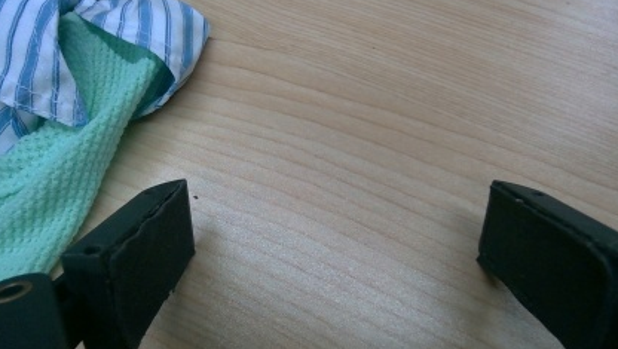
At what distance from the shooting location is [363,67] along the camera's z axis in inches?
5.18

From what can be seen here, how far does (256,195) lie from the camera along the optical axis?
10.5 centimetres

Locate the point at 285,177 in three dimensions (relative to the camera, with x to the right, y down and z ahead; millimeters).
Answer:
(-8, 1, 108)

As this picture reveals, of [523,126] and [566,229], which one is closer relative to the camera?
[566,229]

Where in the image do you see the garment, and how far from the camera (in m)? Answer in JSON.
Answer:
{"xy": [52, 167], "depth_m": 0.097}

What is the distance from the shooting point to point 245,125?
11.8 cm

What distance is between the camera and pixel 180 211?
7.7cm

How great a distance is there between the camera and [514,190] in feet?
0.245

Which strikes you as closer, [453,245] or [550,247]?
[550,247]

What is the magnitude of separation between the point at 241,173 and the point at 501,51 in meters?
0.119

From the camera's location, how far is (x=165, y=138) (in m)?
0.116

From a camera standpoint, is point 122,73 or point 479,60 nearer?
point 122,73

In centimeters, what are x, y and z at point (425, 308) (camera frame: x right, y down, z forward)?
(3.2, 3.7, 8.9)

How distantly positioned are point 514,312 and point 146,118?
0.445 ft

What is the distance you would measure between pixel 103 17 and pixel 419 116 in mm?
122

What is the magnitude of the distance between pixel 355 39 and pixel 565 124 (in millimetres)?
87

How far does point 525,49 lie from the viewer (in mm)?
136

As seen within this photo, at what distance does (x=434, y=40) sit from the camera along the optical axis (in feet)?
0.455
